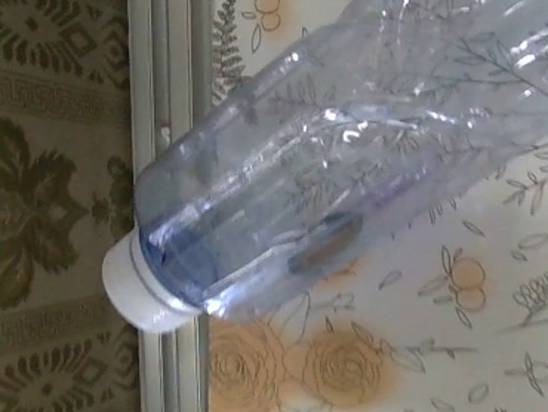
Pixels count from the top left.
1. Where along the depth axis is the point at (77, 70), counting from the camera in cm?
about 25.7 centimeters
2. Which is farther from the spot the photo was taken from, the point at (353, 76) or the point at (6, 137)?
the point at (6, 137)
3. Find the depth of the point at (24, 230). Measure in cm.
about 23.3 centimeters
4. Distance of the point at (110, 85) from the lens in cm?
about 27.3 centimeters
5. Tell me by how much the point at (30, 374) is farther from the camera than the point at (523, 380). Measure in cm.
about 6.9 centimeters
